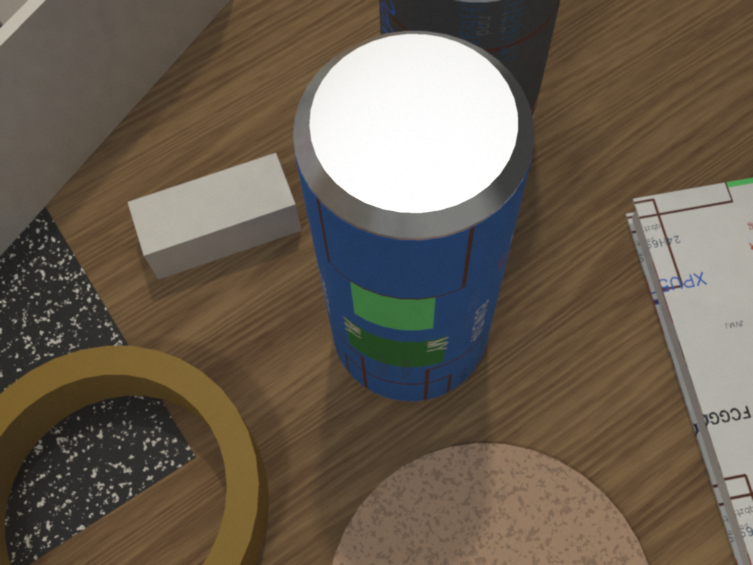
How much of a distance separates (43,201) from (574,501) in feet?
0.70

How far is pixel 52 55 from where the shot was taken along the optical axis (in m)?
0.31

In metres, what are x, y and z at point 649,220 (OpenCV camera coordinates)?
(0.094, -0.021, 0.329)

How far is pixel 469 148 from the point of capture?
0.20 metres

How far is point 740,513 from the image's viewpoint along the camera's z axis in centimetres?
29.0

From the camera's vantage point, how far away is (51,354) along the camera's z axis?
1.080 feet

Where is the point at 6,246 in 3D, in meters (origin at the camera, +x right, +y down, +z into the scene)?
(-0.134, -0.013, 0.345)

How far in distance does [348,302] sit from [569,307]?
111 mm

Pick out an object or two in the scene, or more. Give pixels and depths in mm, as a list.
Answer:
- block [215,216]: 325 mm

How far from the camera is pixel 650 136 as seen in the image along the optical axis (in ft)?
1.17

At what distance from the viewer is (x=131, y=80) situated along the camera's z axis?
0.36 meters

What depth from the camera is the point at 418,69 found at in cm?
21.1

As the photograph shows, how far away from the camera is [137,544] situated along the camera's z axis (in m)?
0.30

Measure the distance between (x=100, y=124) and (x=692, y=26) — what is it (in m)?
0.23

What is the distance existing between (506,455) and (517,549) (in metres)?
0.03

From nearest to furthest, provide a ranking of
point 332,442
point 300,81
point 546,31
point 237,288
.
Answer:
point 546,31 < point 332,442 < point 237,288 < point 300,81

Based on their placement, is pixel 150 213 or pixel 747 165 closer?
pixel 150 213

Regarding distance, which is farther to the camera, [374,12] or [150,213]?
[374,12]
